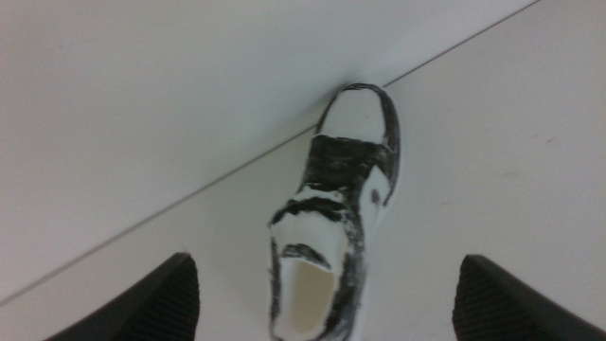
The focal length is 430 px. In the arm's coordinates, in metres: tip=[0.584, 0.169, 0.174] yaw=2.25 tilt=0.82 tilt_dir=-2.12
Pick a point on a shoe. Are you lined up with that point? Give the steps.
Shoe: pixel (332, 218)
Where the gripper would land if it went straight down: (402, 321)
Gap right in the image ≈ -0.019 m
Gap up in the image ≈ 0.042 m
Image right, in the arm's axes = (cos(yaw), sin(yaw)) = (cos(2.25), sin(2.25)) = (-0.628, 0.778)
Image up, in the arm's axes = (-sin(yaw), cos(yaw)) = (-0.778, -0.628)
Move = gap right * image right + gap up * image up = -0.019 * (-0.628, 0.778) + 0.042 * (-0.778, -0.628) = (-0.021, -0.041) m
Goal = tip + move = (0.584, 0.169) + (-0.021, -0.041) = (0.563, 0.128) m
Length of the move = sqrt((-0.021)^2 + (-0.041)^2) = 0.046 m
Lined up (within 0.02 m)? 0.046 >= 0.02, so no
